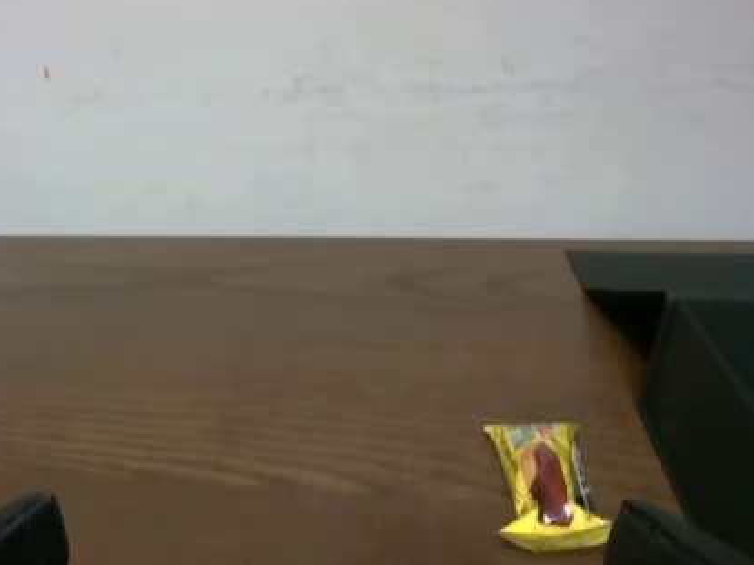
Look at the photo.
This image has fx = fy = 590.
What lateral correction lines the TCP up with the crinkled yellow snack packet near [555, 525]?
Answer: Right 103mm
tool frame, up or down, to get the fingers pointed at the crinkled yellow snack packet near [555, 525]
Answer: Down
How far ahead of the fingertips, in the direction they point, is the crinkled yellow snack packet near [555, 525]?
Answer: About 132mm
